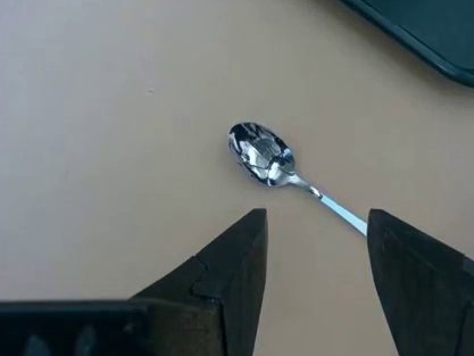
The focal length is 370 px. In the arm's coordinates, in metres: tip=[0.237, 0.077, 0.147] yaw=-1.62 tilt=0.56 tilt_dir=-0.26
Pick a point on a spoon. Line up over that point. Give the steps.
Spoon: at (260, 149)
Going straight down, the gripper lands at: (271, 231)
Error right in the image ≈ -0.010 m
Error up in the image ≈ 0.057 m
Image right, in the arm's axes = (cos(yaw), sin(yaw)) = (cos(-1.62), sin(-1.62)) = (-0.049, -0.999)
Image up, in the arm's axes = (-sin(yaw), cos(yaw)) = (0.999, -0.049)
Move = error right × image right + error up × image up = -0.010 × (-0.049, -0.999) + 0.057 × (0.999, -0.049) = (0.057, 0.007) m
Goal = tip + move = (0.237, 0.077) + (0.057, 0.007) = (0.294, 0.084) m
Length of the move = √(0.057² + 0.007²) = 0.057 m
Lined up before the move (within 0.02 m)? 0.057 ≥ 0.02, so no
